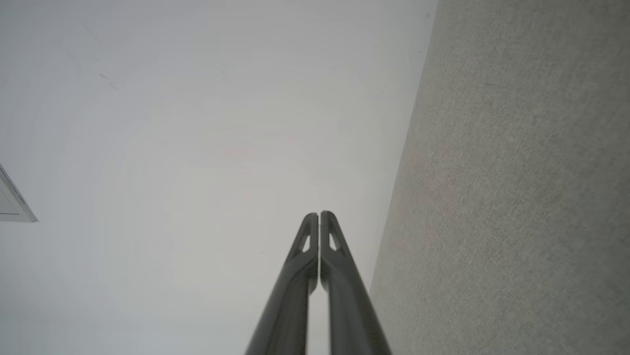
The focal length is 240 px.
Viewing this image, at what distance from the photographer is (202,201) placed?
0.597m

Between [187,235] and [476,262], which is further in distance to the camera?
[187,235]

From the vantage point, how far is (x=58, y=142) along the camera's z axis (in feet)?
1.665

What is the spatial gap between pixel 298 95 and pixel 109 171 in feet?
1.545

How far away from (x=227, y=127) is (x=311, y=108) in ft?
0.615

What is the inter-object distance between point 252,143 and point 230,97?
0.344 ft

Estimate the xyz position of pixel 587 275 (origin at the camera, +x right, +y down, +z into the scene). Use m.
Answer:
(0.142, 0.051, 0.120)

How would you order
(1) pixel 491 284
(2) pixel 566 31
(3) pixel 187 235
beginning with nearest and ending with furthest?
(2) pixel 566 31, (1) pixel 491 284, (3) pixel 187 235

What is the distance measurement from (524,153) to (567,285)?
0.083 m

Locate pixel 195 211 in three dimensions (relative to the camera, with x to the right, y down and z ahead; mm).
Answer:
(-302, 87, 609)

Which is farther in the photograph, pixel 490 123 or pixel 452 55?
pixel 452 55

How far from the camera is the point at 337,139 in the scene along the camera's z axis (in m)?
0.548

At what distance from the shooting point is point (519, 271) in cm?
16.1

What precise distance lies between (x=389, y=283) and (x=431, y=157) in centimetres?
26.5

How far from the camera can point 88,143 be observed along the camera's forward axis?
520 millimetres

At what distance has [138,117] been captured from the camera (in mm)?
512

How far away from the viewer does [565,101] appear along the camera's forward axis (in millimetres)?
134

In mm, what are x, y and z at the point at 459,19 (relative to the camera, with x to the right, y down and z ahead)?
(154, -169, 254)

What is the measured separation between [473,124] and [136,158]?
25.25 inches

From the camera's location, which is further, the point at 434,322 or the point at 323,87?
the point at 323,87

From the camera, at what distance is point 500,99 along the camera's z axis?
0.606 feet

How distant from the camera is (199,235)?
2.092ft

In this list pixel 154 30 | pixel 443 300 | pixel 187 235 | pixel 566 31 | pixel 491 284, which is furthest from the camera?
pixel 187 235
